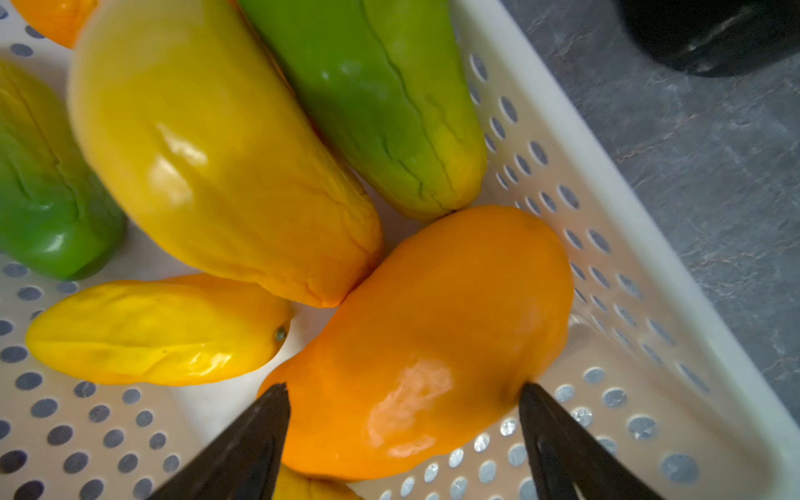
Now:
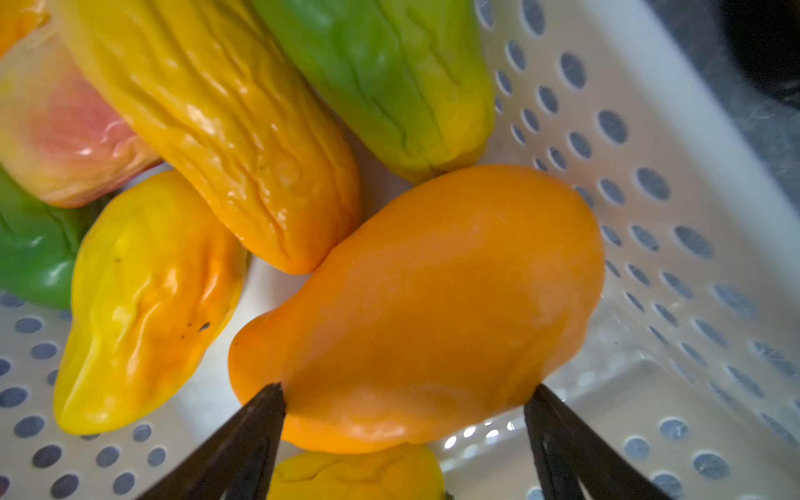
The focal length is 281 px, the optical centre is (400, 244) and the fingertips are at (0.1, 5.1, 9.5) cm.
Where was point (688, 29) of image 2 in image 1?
[592, 13]
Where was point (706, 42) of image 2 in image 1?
[608, 21]
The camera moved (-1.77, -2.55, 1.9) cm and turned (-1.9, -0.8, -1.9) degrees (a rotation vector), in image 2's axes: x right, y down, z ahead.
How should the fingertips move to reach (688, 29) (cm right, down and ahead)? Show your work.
In image 1: (592, 13)
Lens distortion: small
With the camera's turn undone = (592, 13) rotated by (1.9, 0.8, 1.9) degrees = (611, 1)
Parallax in x = 611 - 688 = -77 px
Pixels from centre = 611 - 400 = 211 px
Depth = (focal length * move right - pixels from centre * move ahead) / parallax = (281 * (-1.77) - 211 * 1.9) / (-77) = (-497.37 - 400.9) / (-77) = -898.27 / (-77) = 11.7 cm
Right of the camera ~ 12.1 cm
Down from the camera ~ -8.4 cm
From the fingertips = (right, down, depth) - fingertips = (12.1, -8.4, 11.7) - (0.1, 5.1, 9.5) = (12.0, -13.5, 2.2) cm
Between the fingers? no
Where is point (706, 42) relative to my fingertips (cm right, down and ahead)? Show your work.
In image 1: (608, 21)
Lens distortion: small
With the camera's turn undone = (608, 21) rotated by (1.9, 0.8, 1.9) degrees = (628, 10)
Parallax in x = 628 - 706 = -78 px
Pixels from centre = 628 - 400 = 228 px
Depth = (focal length * move right - pixels from centre * move ahead) / parallax = (281 * (-1.77) - 228 * 1.9) / (-78) = (-497.37 - 433.2) / (-78) = -930.57 / (-78) = 11.9 cm
Right of the camera ~ 13.0 cm
Down from the camera ~ -8.0 cm
From the fingertips = (right, down, depth) - fingertips = (13.0, -8.0, 11.9) - (0.1, 5.1, 9.5) = (12.9, -13.1, 2.4) cm
Between the fingers? no
